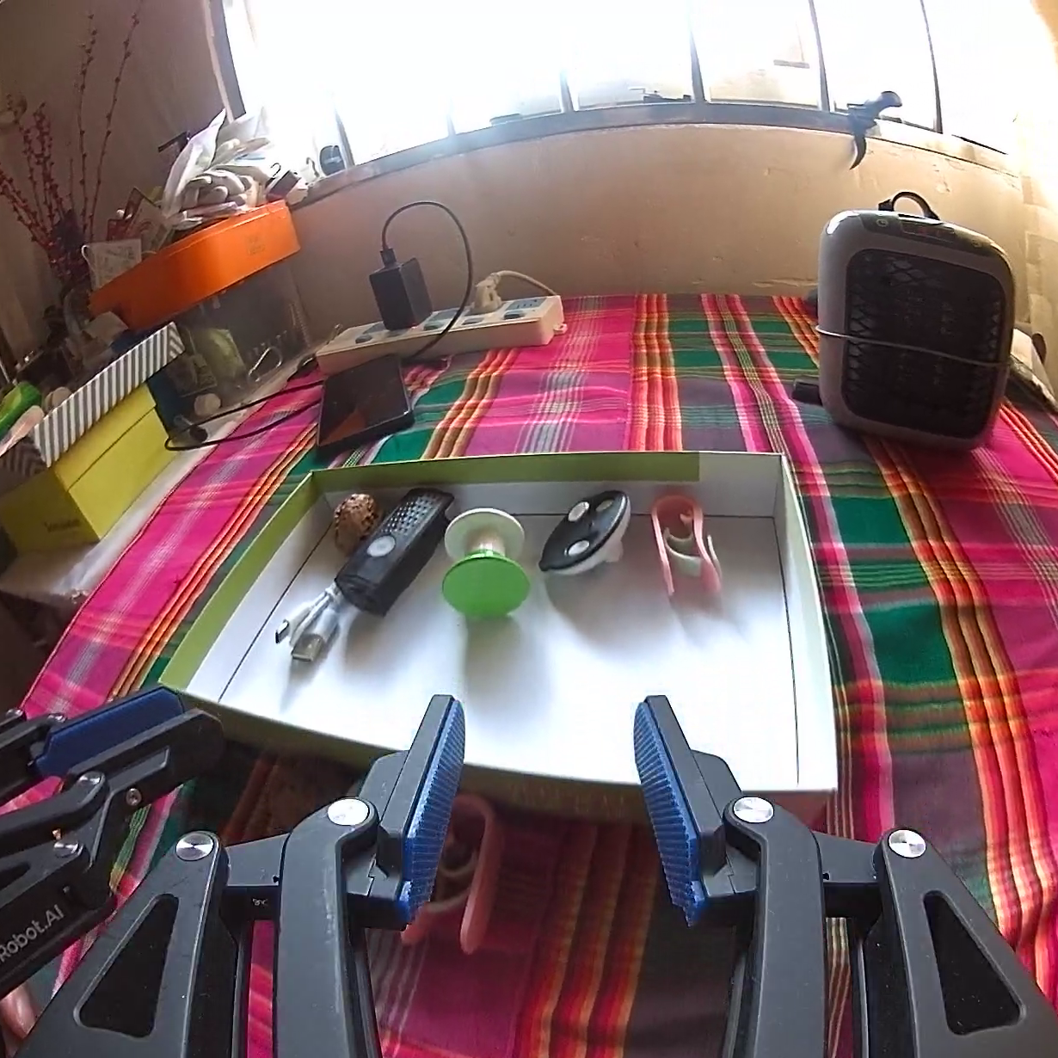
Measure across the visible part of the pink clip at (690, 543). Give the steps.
True size ≈ 2.1 cm
Endpoints: (658, 550), (710, 539)
Apparent size = √((710 − 658)² + (550 − 539)²) = 53 px
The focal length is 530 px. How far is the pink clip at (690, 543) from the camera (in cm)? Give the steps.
Depth = focal length × true size / apparent size = 530 × 2.1 / 53 = 21.0 cm
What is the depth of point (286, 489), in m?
0.33
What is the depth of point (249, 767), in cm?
18.4
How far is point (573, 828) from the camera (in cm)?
15.1
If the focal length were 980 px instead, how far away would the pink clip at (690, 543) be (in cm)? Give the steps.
Depth = focal length × true size / apparent size = 980 × 2.1 / 53 = 38.8 cm
